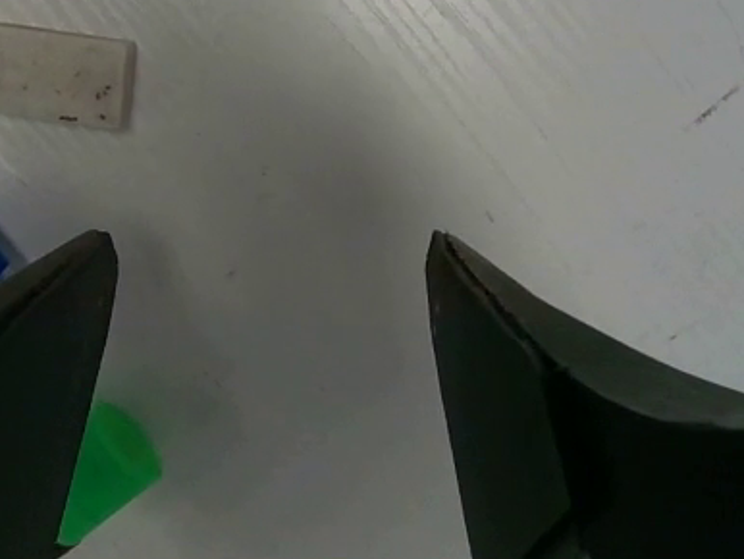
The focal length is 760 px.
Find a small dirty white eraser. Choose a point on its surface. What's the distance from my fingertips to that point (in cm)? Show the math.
Where the fingertips would meet: at (269, 251), depth ~ 14.9 cm
Small dirty white eraser: at (37, 74), depth ~ 17.5 cm
Ahead = object depth - fingertip depth = 17.5 - 14.9 = 2.6 cm
Right of the fingertips ~ -5.5 cm
Down from the fingertips ~ -3.8 cm
Total distance = sqrt(ahead**2 + right**2 + down**2) = sqrt(2.6**2 + (-5.5)**2 + (-3.8)**2) = 7.2 cm
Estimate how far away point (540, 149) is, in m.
0.189
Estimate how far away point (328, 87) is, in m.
0.185
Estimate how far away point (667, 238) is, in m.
0.195
